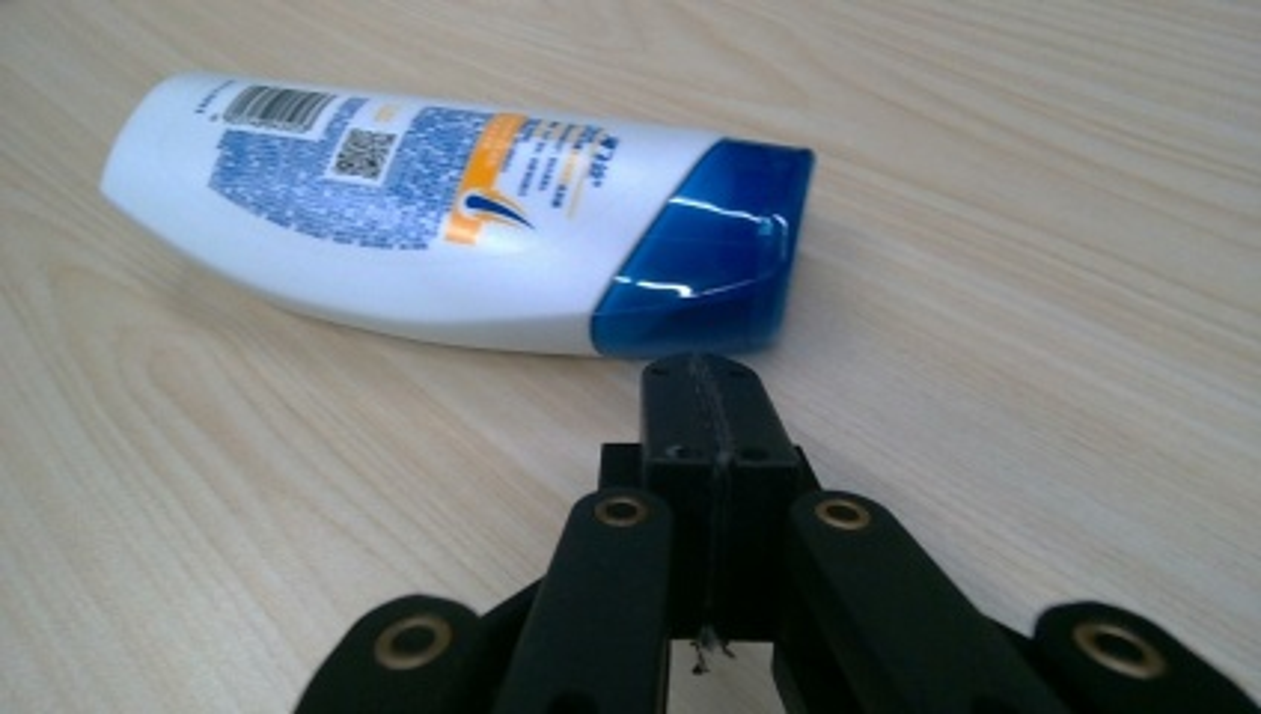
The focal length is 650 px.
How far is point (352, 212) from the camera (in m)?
0.141
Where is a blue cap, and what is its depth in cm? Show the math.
Location: (697, 290)
Opposite edges: (644, 240), (790, 268)
Apparent size = √((790 - 644)² + (268 - 240)²) = 149 px
True size ≈ 2.9 cm
Depth = focal length · true size / apparent size = 650 · 2.9 / 149 = 12.7 cm
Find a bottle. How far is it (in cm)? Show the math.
Location: (435, 221)
Opposite edges: (437, 339), (464, 105)
Apparent size = √((464 - 437)² + (339 - 105)²) = 236 px
True size ≈ 5.4 cm
Depth = focal length · true size / apparent size = 650 · 5.4 / 236 = 14.9 cm
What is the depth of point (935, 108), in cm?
18.2
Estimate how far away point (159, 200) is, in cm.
14.8
